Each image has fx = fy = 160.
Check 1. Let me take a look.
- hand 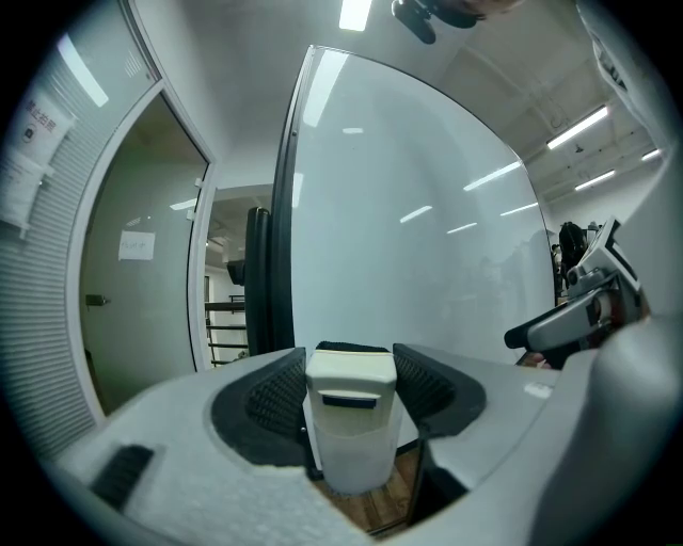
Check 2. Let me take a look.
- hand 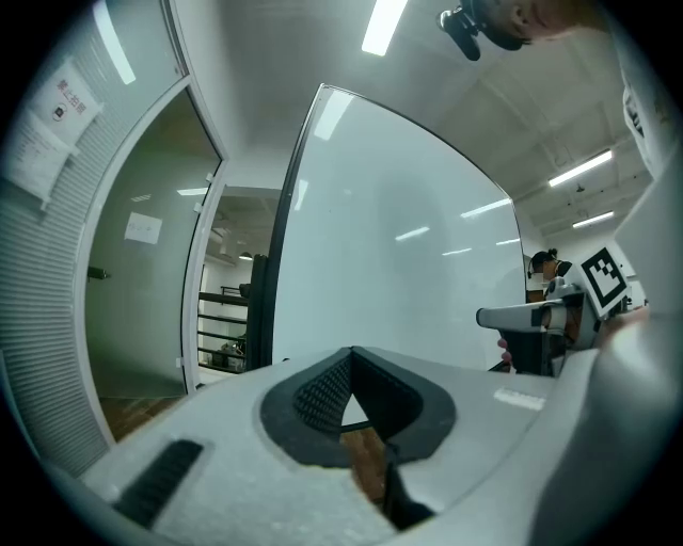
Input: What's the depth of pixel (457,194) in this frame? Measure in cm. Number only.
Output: 44
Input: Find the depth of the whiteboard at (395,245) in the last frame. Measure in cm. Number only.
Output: 32
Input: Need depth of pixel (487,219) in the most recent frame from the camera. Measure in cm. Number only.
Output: 50
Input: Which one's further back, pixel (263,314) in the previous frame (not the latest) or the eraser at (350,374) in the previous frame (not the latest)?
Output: pixel (263,314) in the previous frame (not the latest)
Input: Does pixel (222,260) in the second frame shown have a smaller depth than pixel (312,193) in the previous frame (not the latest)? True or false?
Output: false
